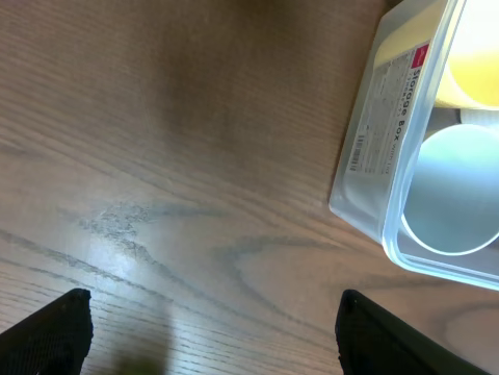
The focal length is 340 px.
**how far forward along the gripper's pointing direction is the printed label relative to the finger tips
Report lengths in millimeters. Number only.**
134

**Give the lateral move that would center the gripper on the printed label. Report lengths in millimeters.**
right: 109

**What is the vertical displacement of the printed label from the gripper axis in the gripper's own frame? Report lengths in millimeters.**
up: 22

